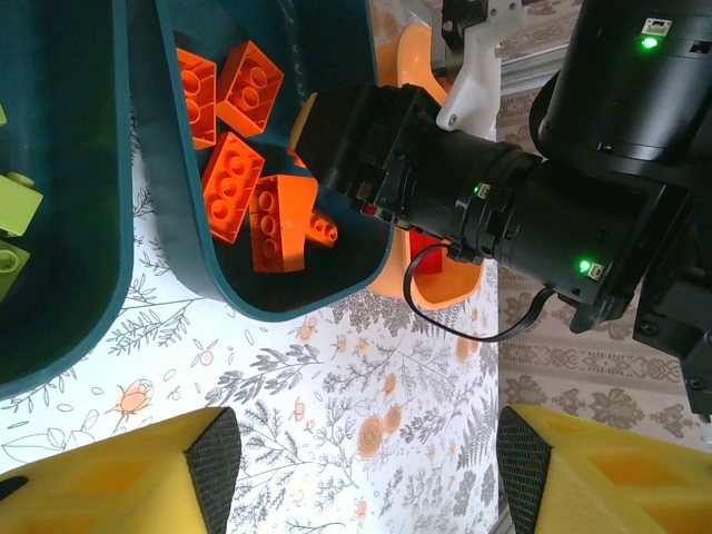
[request] What's the camera depth reading for the point at [387, 95]? Measure in cm. Return JSON.
[reply] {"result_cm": 22.7}
[request] Figure out whether the point at [53, 498] or the point at [559, 179] is nearer the camera. Return JSON.
[reply] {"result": "point at [53, 498]"}
[request] Say the depth of the point at [105, 246]. Measure in cm. Return JSON.
[reply] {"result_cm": 17.5}
[request] From this vantage point, how far off is the point at [27, 217]? Measure in cm. Return JSON.
[reply] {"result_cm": 17.3}
[request] depth of the point at [53, 33]
Measure in cm. Return JSON.
[reply] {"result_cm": 19.2}
